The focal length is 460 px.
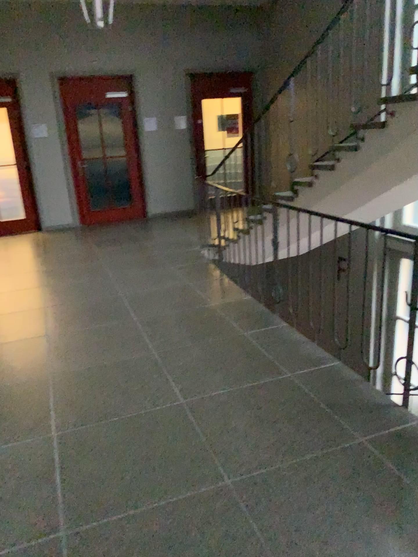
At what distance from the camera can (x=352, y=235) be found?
8.67ft

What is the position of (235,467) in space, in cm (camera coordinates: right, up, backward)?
(12, -87, -206)

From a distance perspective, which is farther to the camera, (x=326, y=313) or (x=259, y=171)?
(x=259, y=171)

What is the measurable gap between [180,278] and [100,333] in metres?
1.37

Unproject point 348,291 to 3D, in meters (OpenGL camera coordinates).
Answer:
(0.84, -0.12, -2.77)

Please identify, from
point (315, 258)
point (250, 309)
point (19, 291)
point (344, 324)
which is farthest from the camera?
point (19, 291)

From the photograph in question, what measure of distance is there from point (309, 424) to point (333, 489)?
45 centimetres

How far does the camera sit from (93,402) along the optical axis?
263 cm

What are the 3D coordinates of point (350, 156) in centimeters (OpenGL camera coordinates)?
(113, 92, -365)

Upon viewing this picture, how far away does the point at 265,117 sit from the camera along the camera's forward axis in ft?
15.2

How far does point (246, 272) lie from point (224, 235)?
0.53 m

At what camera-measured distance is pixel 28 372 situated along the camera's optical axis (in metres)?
3.04

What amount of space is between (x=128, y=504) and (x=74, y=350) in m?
1.59

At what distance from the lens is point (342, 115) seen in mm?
3637

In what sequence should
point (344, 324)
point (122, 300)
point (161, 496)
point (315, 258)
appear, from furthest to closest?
1. point (122, 300)
2. point (315, 258)
3. point (344, 324)
4. point (161, 496)

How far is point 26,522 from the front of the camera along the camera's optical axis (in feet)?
5.98

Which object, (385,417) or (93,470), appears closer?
(93,470)

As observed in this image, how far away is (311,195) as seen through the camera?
4242 millimetres

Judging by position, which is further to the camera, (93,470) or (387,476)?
(93,470)

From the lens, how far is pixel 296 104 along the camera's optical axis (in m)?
4.15

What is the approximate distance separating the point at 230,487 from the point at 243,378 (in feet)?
2.99

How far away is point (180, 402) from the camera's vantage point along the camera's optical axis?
2.59 m

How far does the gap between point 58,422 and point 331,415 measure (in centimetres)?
144
